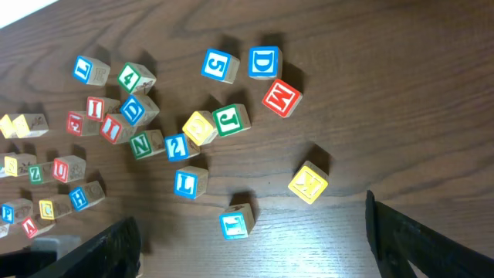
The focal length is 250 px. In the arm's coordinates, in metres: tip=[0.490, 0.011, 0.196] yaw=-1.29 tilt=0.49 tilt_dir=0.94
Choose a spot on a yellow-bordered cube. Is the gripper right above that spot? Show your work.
Yellow-bordered cube: pixel (307, 185)
Where the gripper would land: (301, 160)
Gap right in the picture ≈ 0.010 m
Gap up in the picture ≈ -0.022 m
Picture right, in the arm's axes = (cos(yaw), sin(yaw)) = (cos(-1.29), sin(-1.29)) = (0.277, -0.961)
Picture up, in the arm's axes = (-sin(yaw), cos(yaw)) = (0.961, 0.277)
Move = gap right × picture right + gap up × picture up = 0.010 × (0.277, -0.961) + (-0.022) × (0.961, 0.277) = (-0.018, -0.016) m
Target = tip + move = (0.490, 0.011) + (-0.018, -0.016) = (0.472, -0.005) m
Length of the move = √((-0.018)² + (-0.016)²) = 0.024 m
Lined up (within 0.02 m)? 0.024 ≥ 0.02, so no
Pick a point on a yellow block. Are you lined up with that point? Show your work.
Yellow block: pixel (47, 211)
Where the gripper would land: (301, 160)
Gap right in the picture ≈ -0.387 m
Gap up in the picture ≈ -0.098 m
Picture right, in the arm's axes = (cos(yaw), sin(yaw)) = (cos(-1.29), sin(-1.29)) = (0.277, -0.961)
Picture up, in the arm's axes = (-sin(yaw), cos(yaw)) = (0.961, 0.277)
Move = gap right × picture right + gap up × picture up = -0.387 × (0.277, -0.961) + (-0.098) × (0.961, 0.277) = (-0.201, 0.345) m
Target = tip + move = (0.490, 0.011) + (-0.201, 0.345) = (0.289, 0.356) m
Length of the move = √((-0.201)² + 0.345²) = 0.399 m
Lined up (within 0.02 m)? 0.399 ≥ 0.02, so no
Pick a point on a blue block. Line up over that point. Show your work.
Blue block: pixel (81, 73)
Where the gripper would land: (301, 160)
Gap right in the picture ≈ -0.293 m
Gap up in the picture ≈ 0.110 m
Picture right, in the arm's axes = (cos(yaw), sin(yaw)) = (cos(-1.29), sin(-1.29)) = (0.277, -0.961)
Picture up, in the arm's axes = (-sin(yaw), cos(yaw)) = (0.961, 0.277)
Move = gap right × picture right + gap up × picture up = -0.293 × (0.277, -0.961) + 0.110 × (0.961, 0.277) = (0.025, 0.312) m
Target = tip + move = (0.490, 0.011) + (0.025, 0.312) = (0.515, 0.323) m
Length of the move = √(0.025² + 0.312²) = 0.313 m
Lined up before moving (within 0.02 m)? 0.313 ≥ 0.02, so no
